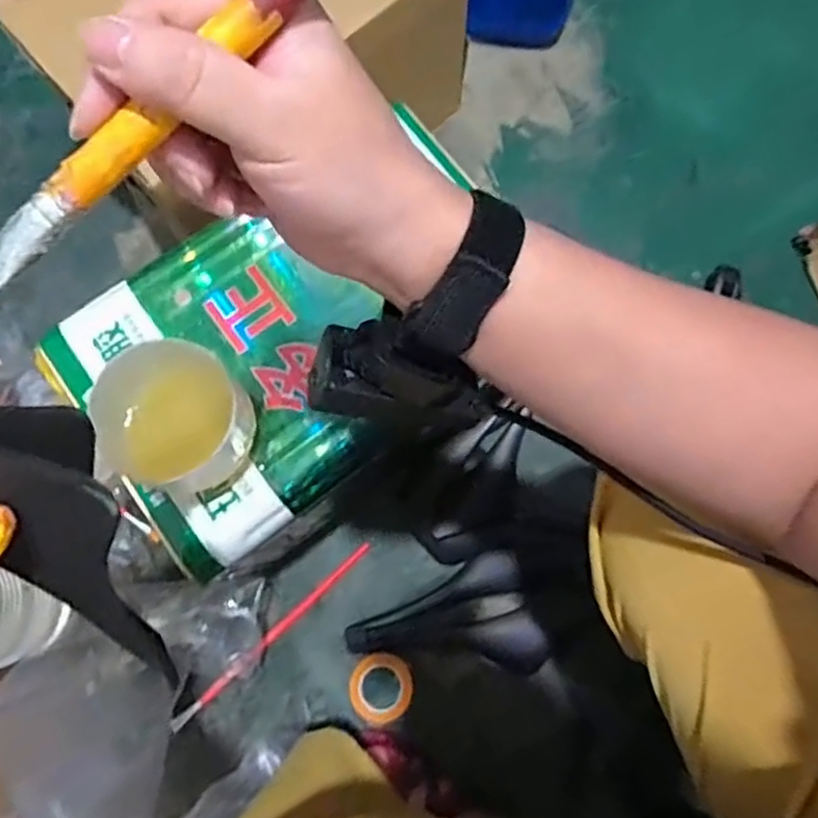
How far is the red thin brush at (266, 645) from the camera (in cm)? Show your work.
Opposite edges: (173, 732), (369, 543)
Real span across the view ≈ 27.4 cm
Span in pixels = √((369 − 173)² + (732 − 543)²) = 272 px
Focal length ≈ 680 px
Depth = focal length × real span / span in pixels = 680 × 27.4 / 272 = 68.5 cm
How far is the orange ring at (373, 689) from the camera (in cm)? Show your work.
Opposite edges: (380, 653), (380, 727)
Real span across the view ≈ 7.4 cm
Span in pixels = 727 − 653 = 74 px
Depth = focal length × real span / span in pixels = 680 × 7.4 / 74 = 68.0 cm
